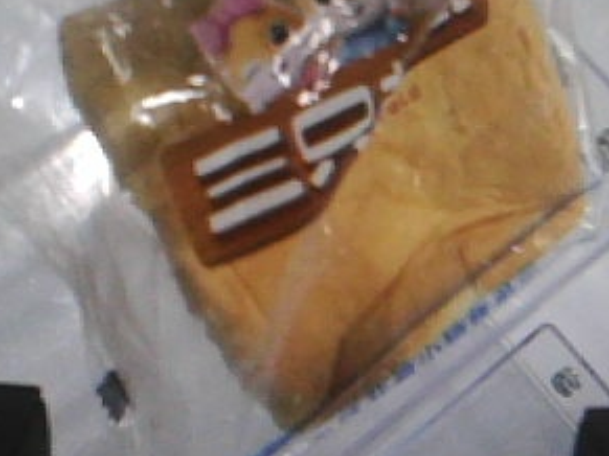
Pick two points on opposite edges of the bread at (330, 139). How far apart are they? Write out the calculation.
True span ≈ 6.9 cm
Edges: (162, 235), (538, 21)
Span in pixels = √((538 - 162)² + (235 - 21)²) = 433 px
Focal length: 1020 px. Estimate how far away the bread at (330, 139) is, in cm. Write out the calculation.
Depth = focal length · true span / span in pixels = 1020 · 6.9 / 433 = 16.3 cm
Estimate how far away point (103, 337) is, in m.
0.17
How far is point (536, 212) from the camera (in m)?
0.19
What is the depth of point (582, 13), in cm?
37.2
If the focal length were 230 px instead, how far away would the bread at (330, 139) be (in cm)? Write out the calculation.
Depth = focal length · true span / span in pixels = 230 · 6.9 / 433 = 3.7 cm
